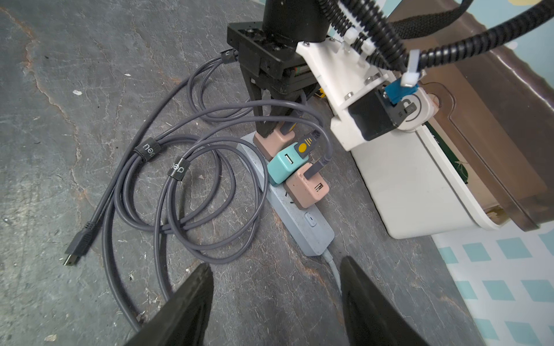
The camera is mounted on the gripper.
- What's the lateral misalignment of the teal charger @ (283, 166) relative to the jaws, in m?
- 0.010 m to the right
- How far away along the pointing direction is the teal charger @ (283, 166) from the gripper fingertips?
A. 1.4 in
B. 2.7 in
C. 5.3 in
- C
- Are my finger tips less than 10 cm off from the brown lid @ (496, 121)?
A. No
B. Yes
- A
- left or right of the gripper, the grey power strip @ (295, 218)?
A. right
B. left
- A
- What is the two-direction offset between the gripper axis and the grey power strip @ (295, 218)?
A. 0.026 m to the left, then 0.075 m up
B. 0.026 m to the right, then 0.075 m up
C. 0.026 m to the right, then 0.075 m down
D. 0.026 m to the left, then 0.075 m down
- C
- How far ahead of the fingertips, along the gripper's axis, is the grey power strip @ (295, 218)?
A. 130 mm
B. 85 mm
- A
